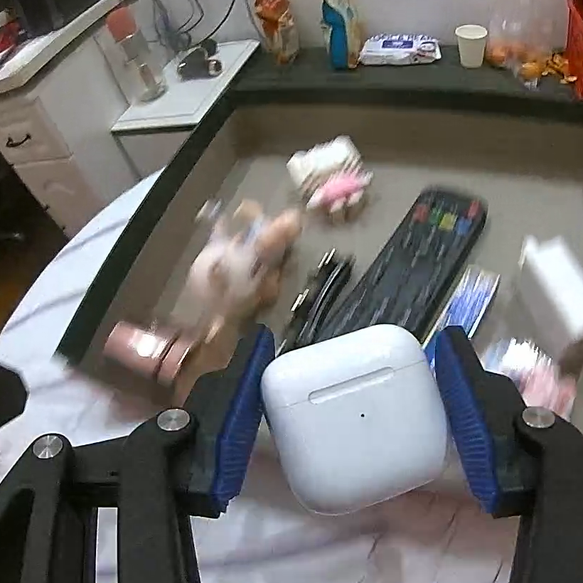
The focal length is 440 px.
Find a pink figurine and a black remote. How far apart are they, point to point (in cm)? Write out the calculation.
Pink figurine: pixel (237, 266), depth ≈ 21.6 cm
Black remote: pixel (407, 266), depth ≈ 23.8 cm
Difference across the image ≈ 8.8 cm
Depth difference = 23.8 - 21.6 = 2.2 cm
Total distance = √(difference across the image² + depth difference²) = √(8.8² + 2.2²) = 9.1 cm
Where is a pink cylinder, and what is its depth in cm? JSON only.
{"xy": [148, 352], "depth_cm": 19.2}
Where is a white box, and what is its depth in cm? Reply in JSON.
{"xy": [564, 298], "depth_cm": 18.3}
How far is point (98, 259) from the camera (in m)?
0.302
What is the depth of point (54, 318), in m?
0.269
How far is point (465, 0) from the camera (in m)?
0.953
